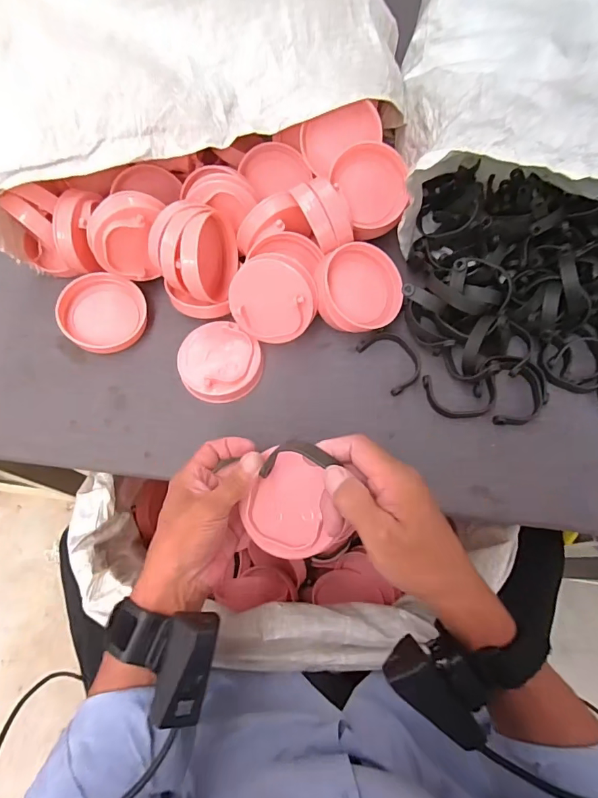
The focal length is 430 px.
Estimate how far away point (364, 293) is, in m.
0.480
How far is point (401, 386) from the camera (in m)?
0.492
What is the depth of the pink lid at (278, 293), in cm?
47.7
